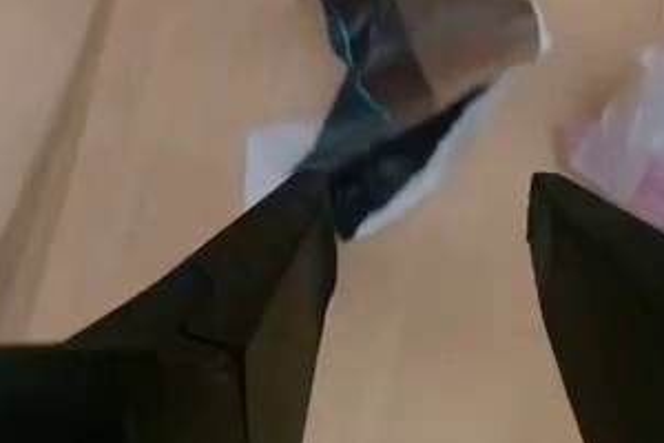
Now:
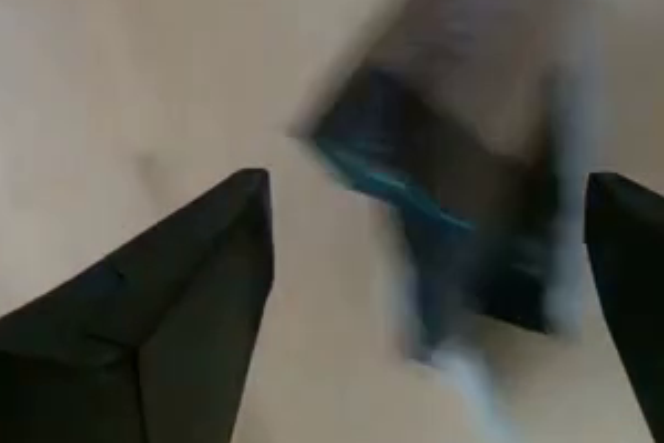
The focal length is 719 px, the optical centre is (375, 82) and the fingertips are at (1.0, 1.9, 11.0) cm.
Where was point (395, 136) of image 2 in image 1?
[374, 37]
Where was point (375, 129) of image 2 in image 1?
[367, 30]
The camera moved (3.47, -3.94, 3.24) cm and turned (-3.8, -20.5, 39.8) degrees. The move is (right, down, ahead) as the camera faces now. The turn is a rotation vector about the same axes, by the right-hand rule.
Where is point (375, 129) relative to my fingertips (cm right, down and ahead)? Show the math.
Same point in image 1: (367, 30)
Lens distortion: small
With the camera's turn undone = (367, 30) rotated by (3.8, 20.5, -39.8) degrees = (562, -90)
Disparity in y = -90 - 129 = -219 px
Pixels from centre = -90 - 82 = -172 px
Depth = (focal length * move down - pixels from centre * move ahead) / disparity = (719 * (-3.94) - (-172) * 3.24) / (-219) = (-2832.86 - (-557.28)) / (-219) = -2275.58 / (-219) = 10.4 cm
Right of the camera = (x - centre x) * depth / focal length = (375 - 375) * 10.4 / 719 = 0.0 cm
Down from the camera = (y - centre y) * depth / focal length = (129 - 82) * 10.4 / 719 = 0.7 cm
Offset = (right, down, depth) - fingertips = (0.0, 0.7, 10.4) - (1.0, 1.9, 11.0) = (-1.0, -1.2, -0.6) cm
Between the fingers? maybe
